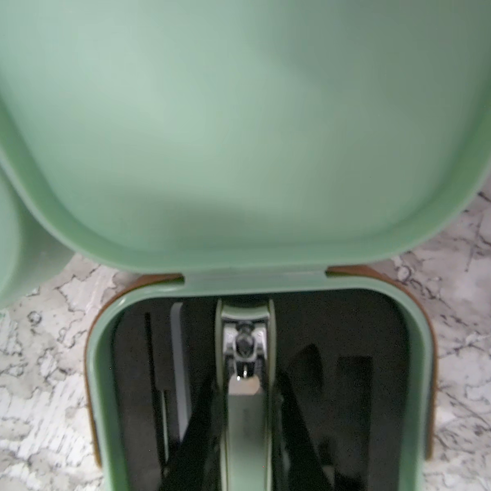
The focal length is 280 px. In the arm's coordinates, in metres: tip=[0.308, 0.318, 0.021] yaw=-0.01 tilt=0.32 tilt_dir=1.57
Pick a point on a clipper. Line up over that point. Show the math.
Clipper: at (248, 420)
Going straight down, the gripper lands at: (248, 395)
Gap right in the picture ~ 0.001 m
Gap up in the picture ~ -0.001 m
Picture right, in the arm's axes = (cos(yaw), sin(yaw)) = (cos(-0.01), sin(-0.01)) = (1.000, -0.010)
Picture up, in the arm's axes = (-sin(yaw), cos(yaw)) = (0.010, 1.000)
Move = gap right * picture right + gap up * picture up = 0.001 * (1.000, -0.010) + (-0.001) * (0.010, 1.000) = (0.001, -0.001) m
Goal = tip + move = (0.308, 0.318) + (0.001, -0.001) = (0.309, 0.317) m
Length of the move = sqrt(0.001**2 + (-0.001)**2) = 0.001 m
Lined up before moving (within 0.02 m)? 0.001 < 0.02, so yes
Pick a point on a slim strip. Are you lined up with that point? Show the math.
Slim strip: at (178, 361)
Going straight down, the gripper lands at: (248, 395)
Gap right in the picture ~ -0.024 m
Gap up in the picture ~ 0.011 m
Picture right, in the arm's axes = (cos(yaw), sin(yaw)) = (cos(-0.01), sin(-0.01)) = (1.000, -0.010)
Picture up, in the arm's axes = (-sin(yaw), cos(yaw)) = (0.010, 1.000)
Move = gap right * picture right + gap up * picture up = -0.024 * (1.000, -0.010) + 0.011 * (0.010, 1.000) = (-0.024, 0.011) m
Goal = tip + move = (0.308, 0.318) + (-0.024, 0.011) = (0.284, 0.329) m
Length of the move = sqrt((-0.024)**2 + 0.011**2) = 0.026 m
Lined up (within 0.02 m)? 0.026 >= 0.02, so no
